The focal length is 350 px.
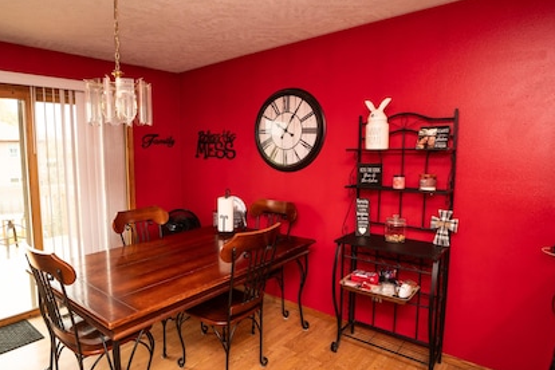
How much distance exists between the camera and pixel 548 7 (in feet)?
7.13

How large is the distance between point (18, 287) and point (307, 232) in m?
3.22

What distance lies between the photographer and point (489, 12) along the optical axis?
231 centimetres

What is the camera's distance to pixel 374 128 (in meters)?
2.56

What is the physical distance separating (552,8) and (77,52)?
337 centimetres

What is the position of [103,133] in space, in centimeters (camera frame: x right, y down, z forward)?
(-170, -50, 316)

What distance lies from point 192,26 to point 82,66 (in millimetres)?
1307

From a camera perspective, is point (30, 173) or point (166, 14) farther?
point (30, 173)

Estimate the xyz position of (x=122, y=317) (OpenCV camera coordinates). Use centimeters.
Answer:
(-71, 60, 148)

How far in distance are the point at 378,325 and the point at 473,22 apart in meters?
2.20

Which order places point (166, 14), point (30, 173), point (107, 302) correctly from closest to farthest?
point (107, 302)
point (166, 14)
point (30, 173)

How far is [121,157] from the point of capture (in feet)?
11.0

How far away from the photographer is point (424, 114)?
257cm

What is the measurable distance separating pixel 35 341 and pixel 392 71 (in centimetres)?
339

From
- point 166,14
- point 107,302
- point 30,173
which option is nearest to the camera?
point 107,302

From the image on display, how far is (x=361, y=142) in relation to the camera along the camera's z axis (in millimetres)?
2802

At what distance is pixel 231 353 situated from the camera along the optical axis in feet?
8.32

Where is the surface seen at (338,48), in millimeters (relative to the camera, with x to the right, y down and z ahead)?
(448, -1068, 2850)

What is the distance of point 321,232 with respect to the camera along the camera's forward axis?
3075 mm

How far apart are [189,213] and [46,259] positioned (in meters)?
2.26

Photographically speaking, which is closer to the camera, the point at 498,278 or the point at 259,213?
the point at 498,278

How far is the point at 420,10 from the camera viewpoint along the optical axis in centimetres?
250
